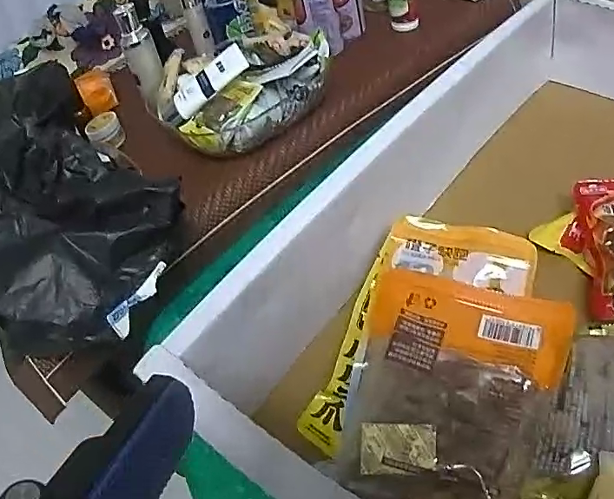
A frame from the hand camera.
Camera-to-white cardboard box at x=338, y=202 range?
0.353 metres from the camera.
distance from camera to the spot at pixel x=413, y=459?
The depth is 0.247 metres.
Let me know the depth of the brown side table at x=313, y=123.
0.734 metres from the camera.
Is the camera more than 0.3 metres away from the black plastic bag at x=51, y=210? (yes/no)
Yes.
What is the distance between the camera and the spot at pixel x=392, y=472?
Close to 0.248 metres.
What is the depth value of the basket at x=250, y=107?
Somewhere near 0.721 metres.
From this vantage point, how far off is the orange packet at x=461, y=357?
I'd say 0.275 metres.
